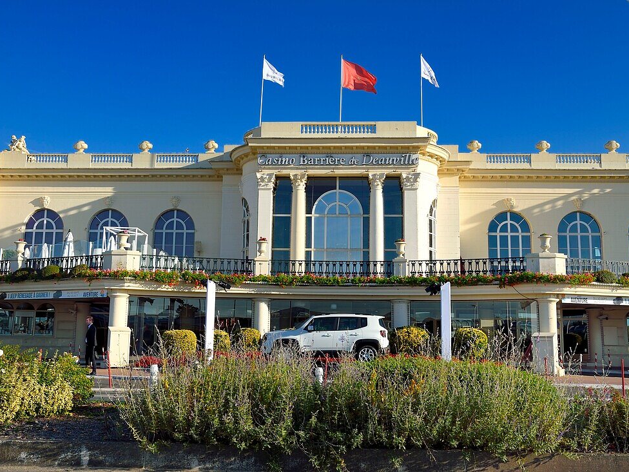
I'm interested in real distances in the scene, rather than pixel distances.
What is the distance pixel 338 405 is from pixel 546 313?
16319mm

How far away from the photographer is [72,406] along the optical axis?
36.3ft

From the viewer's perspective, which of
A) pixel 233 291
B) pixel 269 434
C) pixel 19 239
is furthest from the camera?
pixel 19 239

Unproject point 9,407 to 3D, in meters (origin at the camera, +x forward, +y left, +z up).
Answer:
(9.80, 4.59, -2.59)

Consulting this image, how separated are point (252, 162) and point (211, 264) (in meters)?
5.10

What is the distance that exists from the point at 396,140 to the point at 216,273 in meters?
9.88

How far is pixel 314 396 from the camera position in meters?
9.01

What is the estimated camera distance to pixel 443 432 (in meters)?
8.48

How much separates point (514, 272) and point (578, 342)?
687 cm

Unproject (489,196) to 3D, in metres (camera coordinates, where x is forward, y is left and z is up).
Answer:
(32.50, -8.80, 1.99)

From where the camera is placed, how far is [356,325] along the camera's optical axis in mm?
20929

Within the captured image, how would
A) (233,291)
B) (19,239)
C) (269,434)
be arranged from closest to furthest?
(269,434)
(233,291)
(19,239)

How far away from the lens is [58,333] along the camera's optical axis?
93.1ft

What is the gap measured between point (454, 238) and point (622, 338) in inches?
334

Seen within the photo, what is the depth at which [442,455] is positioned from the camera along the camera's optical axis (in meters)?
8.39

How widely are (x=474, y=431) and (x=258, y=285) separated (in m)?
17.4

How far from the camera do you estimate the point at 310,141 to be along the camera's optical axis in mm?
28799

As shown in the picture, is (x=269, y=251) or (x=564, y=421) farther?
(x=269, y=251)

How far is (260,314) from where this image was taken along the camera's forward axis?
2527 cm

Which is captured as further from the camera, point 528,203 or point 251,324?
point 528,203

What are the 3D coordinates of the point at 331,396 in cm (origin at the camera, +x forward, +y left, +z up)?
(887, -23, -219)

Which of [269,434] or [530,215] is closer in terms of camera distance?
[269,434]

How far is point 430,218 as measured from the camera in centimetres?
3024
